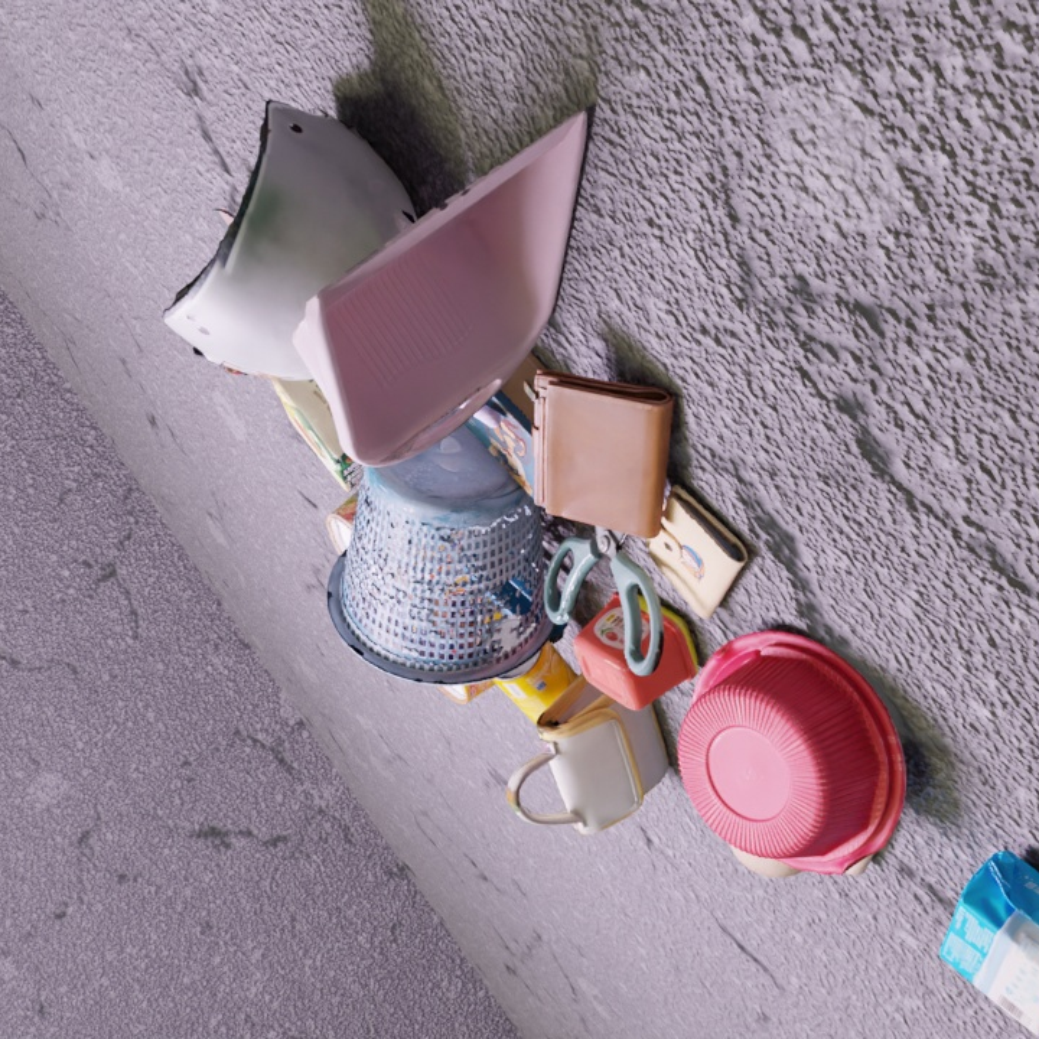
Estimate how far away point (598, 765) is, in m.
1.30
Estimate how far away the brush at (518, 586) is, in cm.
136.1
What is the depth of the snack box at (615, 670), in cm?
118.4
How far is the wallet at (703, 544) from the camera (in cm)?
105.0
